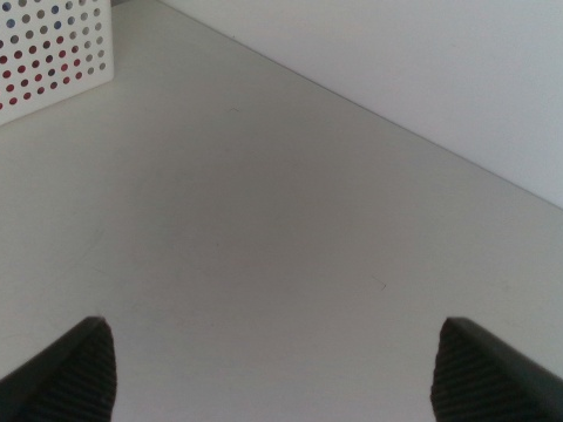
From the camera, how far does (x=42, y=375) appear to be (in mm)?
87

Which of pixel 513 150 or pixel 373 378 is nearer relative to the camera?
pixel 373 378

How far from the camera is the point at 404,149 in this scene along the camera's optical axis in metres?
0.605

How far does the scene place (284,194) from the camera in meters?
0.524

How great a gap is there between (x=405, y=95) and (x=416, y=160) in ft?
0.236

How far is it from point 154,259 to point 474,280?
0.905 feet

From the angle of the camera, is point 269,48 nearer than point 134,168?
No

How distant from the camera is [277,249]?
18.44 inches

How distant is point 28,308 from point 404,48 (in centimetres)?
43.7

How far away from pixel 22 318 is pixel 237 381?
16.7cm

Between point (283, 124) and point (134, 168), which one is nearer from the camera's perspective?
point (134, 168)

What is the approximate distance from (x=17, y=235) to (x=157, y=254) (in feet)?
0.401

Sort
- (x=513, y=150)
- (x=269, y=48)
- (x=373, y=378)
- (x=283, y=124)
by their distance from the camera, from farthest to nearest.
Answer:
(x=269, y=48)
(x=283, y=124)
(x=513, y=150)
(x=373, y=378)

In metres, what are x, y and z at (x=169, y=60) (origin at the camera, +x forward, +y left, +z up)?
(0.693, 0.148, 0.199)

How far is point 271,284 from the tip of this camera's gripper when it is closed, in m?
0.322

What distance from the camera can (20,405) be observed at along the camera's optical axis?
0.078m

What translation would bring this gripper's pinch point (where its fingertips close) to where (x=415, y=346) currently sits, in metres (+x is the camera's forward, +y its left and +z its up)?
(0.296, -0.104, -0.071)

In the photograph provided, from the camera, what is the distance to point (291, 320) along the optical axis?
416 mm

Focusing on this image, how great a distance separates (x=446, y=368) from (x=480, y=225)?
44.1cm

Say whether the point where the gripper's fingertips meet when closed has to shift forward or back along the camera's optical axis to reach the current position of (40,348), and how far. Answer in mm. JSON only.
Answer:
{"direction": "forward", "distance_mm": 248}

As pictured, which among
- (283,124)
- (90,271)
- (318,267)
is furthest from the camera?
(283,124)

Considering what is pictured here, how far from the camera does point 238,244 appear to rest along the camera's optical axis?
0.467 meters

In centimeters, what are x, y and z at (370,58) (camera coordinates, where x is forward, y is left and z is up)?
(59.5, -9.7, 16.9)

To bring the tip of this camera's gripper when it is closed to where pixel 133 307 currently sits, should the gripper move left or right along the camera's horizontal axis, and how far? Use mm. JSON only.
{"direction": "left", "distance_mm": 114}

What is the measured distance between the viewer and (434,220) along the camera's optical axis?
1.714 ft

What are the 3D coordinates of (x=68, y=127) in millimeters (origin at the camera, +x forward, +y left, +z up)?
(560, 230, 91)

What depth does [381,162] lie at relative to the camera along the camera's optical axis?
1.906 ft
